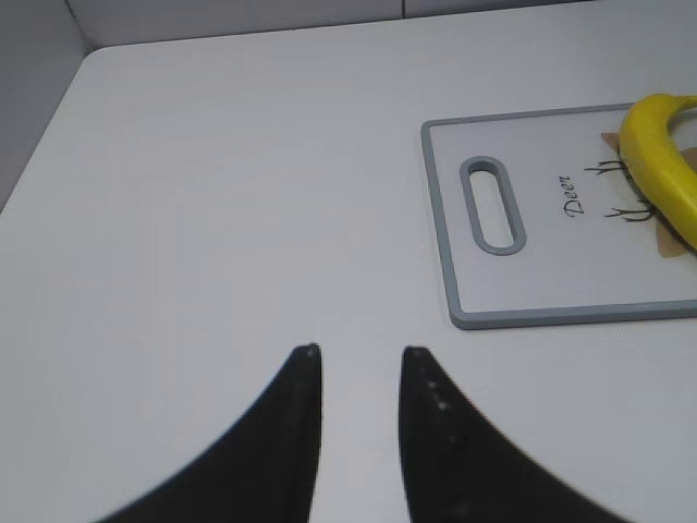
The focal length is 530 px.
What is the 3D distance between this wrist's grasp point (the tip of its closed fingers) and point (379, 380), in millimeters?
244

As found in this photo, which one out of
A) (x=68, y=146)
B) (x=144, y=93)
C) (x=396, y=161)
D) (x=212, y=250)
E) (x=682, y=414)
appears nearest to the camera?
(x=682, y=414)

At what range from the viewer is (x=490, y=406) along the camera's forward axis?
340 mm

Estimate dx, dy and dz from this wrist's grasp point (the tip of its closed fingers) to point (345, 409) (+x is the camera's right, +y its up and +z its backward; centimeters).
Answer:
(-0.4, -7.5, -22.5)

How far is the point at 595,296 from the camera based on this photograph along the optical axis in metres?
0.379

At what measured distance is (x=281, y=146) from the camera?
1.688ft

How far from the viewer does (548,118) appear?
50.4 centimetres

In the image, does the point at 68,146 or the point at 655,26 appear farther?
the point at 655,26

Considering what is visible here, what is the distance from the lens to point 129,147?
0.532m

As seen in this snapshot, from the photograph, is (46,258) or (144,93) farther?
(144,93)

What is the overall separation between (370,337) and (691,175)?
0.264 metres

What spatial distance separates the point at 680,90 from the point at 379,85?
290 mm

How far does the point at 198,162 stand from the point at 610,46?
0.446m

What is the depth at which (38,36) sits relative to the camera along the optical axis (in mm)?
564

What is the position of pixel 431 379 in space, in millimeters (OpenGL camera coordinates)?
(16, -25, -100)

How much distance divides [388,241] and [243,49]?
1.111 ft

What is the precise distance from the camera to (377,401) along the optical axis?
0.347 metres

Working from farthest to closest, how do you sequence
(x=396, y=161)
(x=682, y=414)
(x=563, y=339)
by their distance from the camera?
(x=396, y=161), (x=563, y=339), (x=682, y=414)

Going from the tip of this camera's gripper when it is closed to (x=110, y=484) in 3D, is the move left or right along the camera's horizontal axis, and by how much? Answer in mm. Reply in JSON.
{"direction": "left", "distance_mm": 147}

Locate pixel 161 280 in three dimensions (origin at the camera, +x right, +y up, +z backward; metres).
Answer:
(-0.147, -0.030, -0.423)

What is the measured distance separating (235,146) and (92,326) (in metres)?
0.212

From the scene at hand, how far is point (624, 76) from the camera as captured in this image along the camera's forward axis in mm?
539

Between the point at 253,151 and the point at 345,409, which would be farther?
the point at 253,151

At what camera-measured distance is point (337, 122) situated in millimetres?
530

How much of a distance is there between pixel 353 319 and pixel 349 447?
0.295 ft

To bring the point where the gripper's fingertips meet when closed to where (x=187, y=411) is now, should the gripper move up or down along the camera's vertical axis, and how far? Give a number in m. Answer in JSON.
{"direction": "down", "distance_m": 0.079}

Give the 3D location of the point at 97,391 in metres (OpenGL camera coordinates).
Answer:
(-0.171, -0.101, -0.368)
